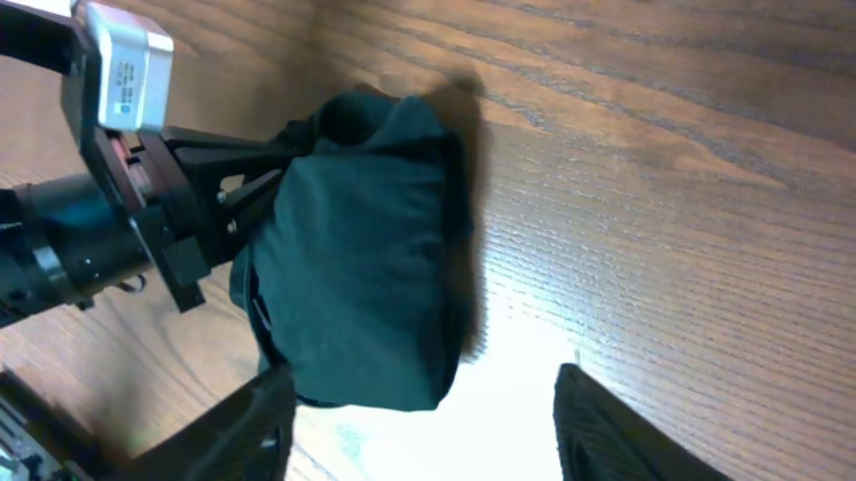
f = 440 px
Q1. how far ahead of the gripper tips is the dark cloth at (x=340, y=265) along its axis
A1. 11.9 centimetres

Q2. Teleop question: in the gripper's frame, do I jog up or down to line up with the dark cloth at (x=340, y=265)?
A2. down

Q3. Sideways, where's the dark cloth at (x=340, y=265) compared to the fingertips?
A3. 4.2 centimetres to the left

